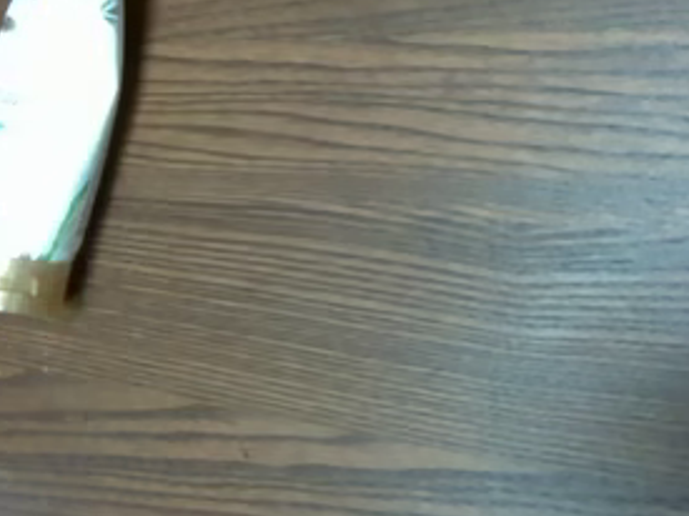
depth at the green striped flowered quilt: No green striped flowered quilt in view
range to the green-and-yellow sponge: No green-and-yellow sponge in view
